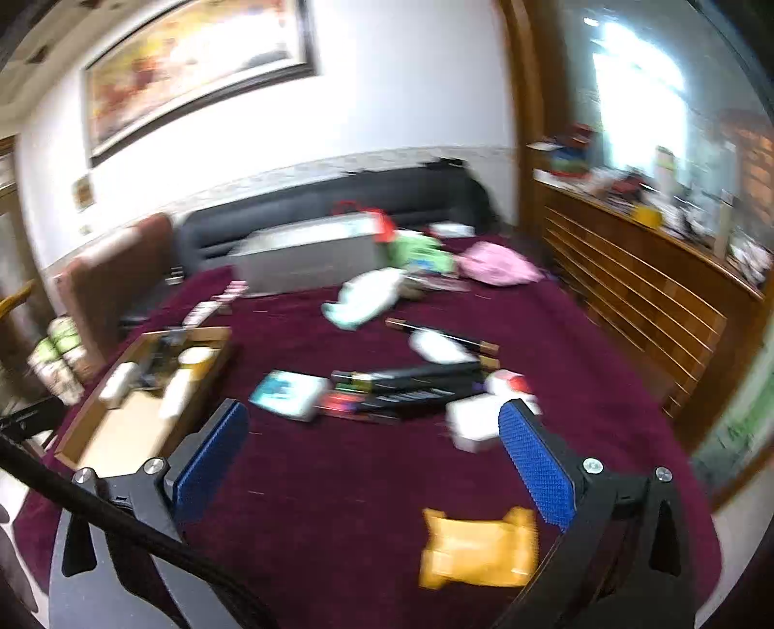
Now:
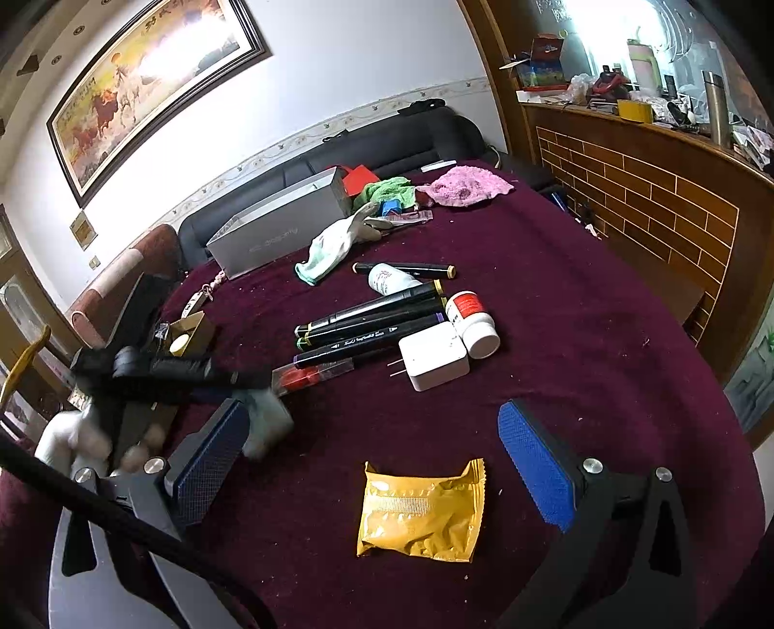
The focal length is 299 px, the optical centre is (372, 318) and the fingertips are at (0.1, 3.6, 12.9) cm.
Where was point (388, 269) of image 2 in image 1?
[435, 336]
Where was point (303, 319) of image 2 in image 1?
[342, 363]
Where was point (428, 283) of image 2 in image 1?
[480, 358]
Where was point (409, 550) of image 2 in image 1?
[476, 581]
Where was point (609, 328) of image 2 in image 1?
[616, 416]
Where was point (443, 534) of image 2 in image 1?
[501, 566]
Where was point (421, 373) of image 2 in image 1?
[474, 436]
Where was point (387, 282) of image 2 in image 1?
[435, 348]
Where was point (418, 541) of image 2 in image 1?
[482, 573]
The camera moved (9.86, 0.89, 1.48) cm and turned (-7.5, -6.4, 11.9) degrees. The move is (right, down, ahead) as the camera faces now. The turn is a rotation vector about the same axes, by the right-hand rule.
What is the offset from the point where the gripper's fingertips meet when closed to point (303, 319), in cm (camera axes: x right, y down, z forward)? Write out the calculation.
Match in image 1: (342, 363)
Lens distortion: small
With the camera's turn undone = (342, 363) rotated by (7.5, 6.4, -11.9) degrees = (381, 325)
Parallax in x = 381 − 303 = 78 px
Pixels from centre = 381 − 372 = 9 px
Depth = (focal length × move right − pixels from centre × move ahead) ÷ parallax = (299 × 9.86 − 9 × 1.48) ÷ 78 = (2948.14 − 13.32) ÷ 78 = 2934.82 ÷ 78 = 37.6 cm
Right of the camera = (x − centre x) × depth ÷ focal length = (303 − 372) × 37.6 ÷ 299 = -8.7 cm
Down from the camera = (y − centre y) × depth ÷ focal length = (319 − 318) × 37.6 ÷ 299 = 0.1 cm
From the fingertips = (right, down, depth) − fingertips = (-8.7, 0.1, 37.6) − (0.1, 3.6, 12.9) = (-8.8, -3.5, 24.7) cm
Between the fingers? no
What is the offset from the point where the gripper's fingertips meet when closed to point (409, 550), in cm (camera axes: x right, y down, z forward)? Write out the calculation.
Match in image 1: (476, 581)
Lens distortion: too large to triangulate
Depth ≈ 13.3 cm
Right of the camera ≈ 2.2 cm
Down from the camera ≈ 13.4 cm
From the fingertips = (right, down, depth) − fingertips = (2.2, 13.4, 13.3) − (0.1, 3.6, 12.9) = (2.1, 9.8, 0.4) cm
Between the fingers? no
